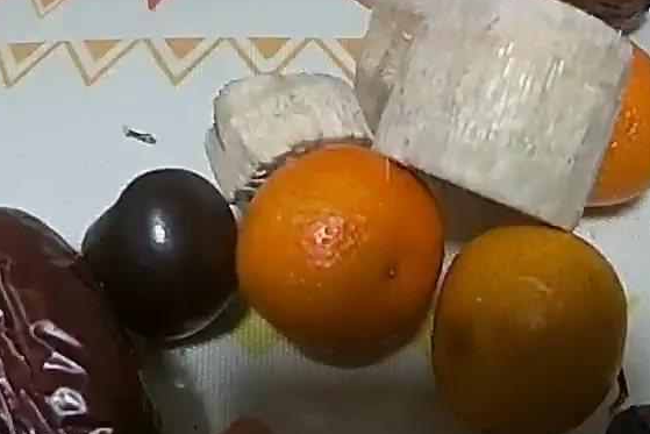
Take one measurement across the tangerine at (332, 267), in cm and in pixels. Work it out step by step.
True size ≈ 3.1 cm
Edge pixels: (293, 342), (390, 159)
Size in the image = √((390 - 293)² + (342 - 159)²) = 207 px
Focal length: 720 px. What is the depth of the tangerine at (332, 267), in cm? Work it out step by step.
Distance = focal length × true size / size in the image = 720 × 3.1 / 207 = 10.8 cm
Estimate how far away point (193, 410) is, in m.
0.117
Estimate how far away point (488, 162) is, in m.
0.096
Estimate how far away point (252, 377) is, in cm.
12.0
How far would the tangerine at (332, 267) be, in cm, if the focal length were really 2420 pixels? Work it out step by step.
Distance = focal length × true size / size in the image = 2420 × 3.1 / 207 = 36.2 cm
